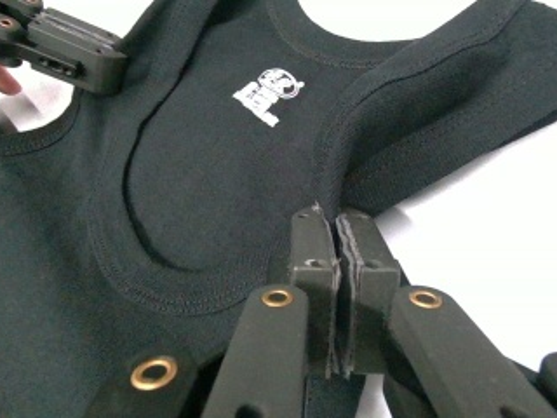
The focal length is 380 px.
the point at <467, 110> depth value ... 9.7 cm
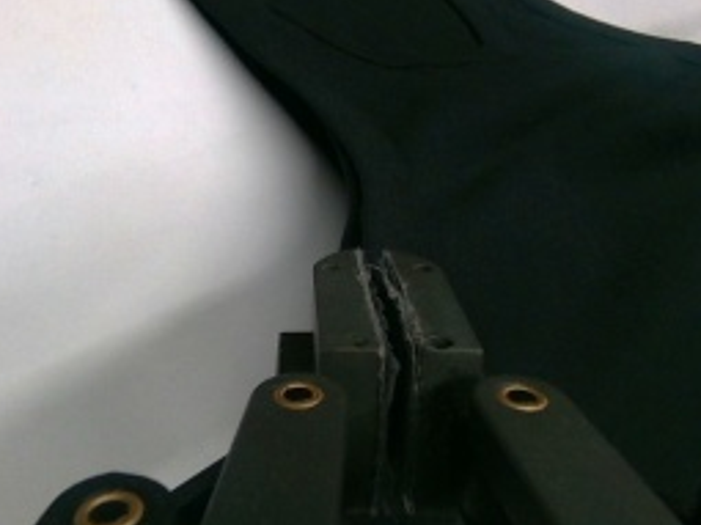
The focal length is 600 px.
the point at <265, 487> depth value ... 5.8 cm
